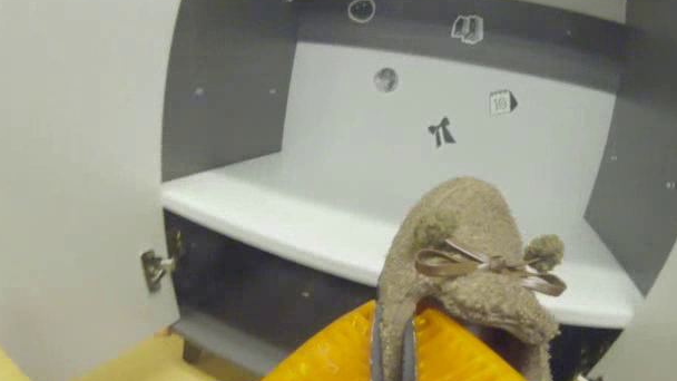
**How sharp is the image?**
It is somewhat soft and blurry, with little fine detail.

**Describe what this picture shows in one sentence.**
An orange gripper holds a fuzzy brownish-grey item with a ribbon bow in front of an open cabinet with a white shelf and small stickers inside.

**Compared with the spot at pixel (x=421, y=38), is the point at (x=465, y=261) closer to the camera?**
Yes.

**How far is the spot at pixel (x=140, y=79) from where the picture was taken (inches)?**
11.5 in.

